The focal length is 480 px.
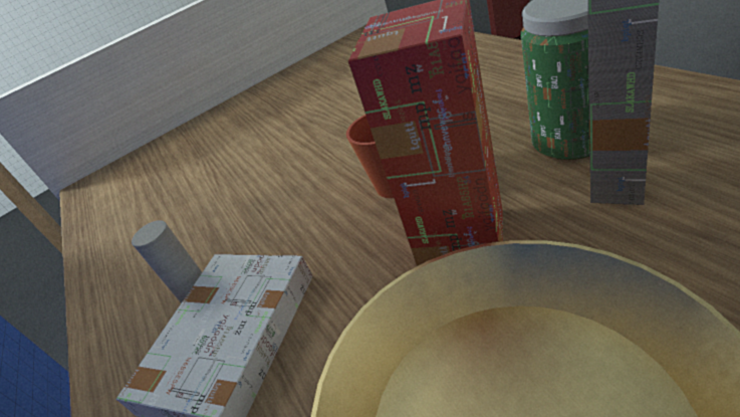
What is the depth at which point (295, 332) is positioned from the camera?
1.326 ft

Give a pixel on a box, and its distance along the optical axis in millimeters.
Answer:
[219, 344], 379 millimeters

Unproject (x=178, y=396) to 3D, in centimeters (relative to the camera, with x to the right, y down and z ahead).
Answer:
(-14.3, 14.0, 35.0)

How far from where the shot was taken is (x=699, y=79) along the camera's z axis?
0.51 meters

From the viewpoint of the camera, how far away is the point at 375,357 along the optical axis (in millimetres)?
338

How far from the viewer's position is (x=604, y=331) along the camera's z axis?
0.32 meters

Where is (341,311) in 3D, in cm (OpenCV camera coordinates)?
(-2.4, 8.8, 40.7)

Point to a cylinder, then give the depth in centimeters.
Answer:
[167,257], 42.6 centimeters

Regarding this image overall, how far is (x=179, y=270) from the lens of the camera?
1.435 feet

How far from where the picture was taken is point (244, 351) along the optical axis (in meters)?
0.37

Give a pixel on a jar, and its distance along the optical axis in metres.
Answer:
(558, 71), 0.413 metres

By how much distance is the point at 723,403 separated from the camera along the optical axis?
0.26 metres

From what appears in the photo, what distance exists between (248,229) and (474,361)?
0.31 metres

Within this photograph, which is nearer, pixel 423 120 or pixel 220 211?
pixel 423 120

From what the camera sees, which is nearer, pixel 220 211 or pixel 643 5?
pixel 643 5

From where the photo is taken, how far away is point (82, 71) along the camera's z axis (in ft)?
2.44

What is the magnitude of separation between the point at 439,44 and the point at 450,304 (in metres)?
0.19

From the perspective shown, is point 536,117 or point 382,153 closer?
point 382,153

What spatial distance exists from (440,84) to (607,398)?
213 mm

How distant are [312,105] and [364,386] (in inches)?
20.30
